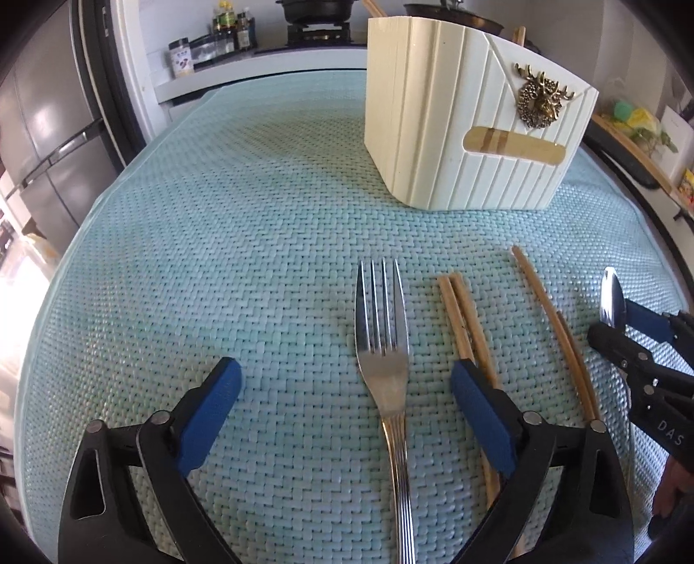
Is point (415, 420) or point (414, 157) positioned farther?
point (414, 157)

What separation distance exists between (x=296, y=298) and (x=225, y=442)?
3.06 inches

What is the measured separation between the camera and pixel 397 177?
16.3 cm

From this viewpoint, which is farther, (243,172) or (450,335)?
(243,172)

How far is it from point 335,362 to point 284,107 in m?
0.34

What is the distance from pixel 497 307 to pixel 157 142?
44.5cm

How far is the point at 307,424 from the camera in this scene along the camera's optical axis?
9.9 centimetres

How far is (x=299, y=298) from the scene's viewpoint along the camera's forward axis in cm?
13.4

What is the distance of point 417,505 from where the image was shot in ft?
0.26

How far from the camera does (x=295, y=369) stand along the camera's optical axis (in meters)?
0.11

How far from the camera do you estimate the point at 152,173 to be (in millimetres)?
220

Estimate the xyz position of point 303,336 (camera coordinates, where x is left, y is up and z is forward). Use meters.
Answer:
(0.019, -0.023, 0.122)

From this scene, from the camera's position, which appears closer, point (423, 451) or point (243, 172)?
point (423, 451)

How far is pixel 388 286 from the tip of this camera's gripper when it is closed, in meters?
0.04

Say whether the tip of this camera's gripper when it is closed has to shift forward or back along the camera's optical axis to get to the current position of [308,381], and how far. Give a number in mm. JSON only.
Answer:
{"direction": "back", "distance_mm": 21}

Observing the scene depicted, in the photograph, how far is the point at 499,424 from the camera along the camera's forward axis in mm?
65

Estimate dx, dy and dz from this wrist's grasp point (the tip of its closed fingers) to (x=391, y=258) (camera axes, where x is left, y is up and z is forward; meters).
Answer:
(-0.026, 0.051, 0.016)

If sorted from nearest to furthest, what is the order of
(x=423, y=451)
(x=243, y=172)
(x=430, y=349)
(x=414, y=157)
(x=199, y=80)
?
(x=423, y=451) < (x=430, y=349) < (x=414, y=157) < (x=243, y=172) < (x=199, y=80)

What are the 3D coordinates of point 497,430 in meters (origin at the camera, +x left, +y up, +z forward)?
(-0.048, -0.045, 0.066)

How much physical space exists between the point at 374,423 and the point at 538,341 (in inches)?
3.85

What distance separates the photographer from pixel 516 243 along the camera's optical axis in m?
0.15

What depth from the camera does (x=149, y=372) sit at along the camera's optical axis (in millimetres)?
108

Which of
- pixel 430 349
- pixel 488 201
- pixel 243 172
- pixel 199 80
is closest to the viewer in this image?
pixel 430 349

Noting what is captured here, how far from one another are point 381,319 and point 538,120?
0.15 m

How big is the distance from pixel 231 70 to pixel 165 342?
23.76 inches

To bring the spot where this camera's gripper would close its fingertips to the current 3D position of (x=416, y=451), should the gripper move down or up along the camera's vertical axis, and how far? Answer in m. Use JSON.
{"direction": "down", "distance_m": 0.032}

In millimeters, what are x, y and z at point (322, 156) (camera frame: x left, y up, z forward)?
(19, 111, 209)
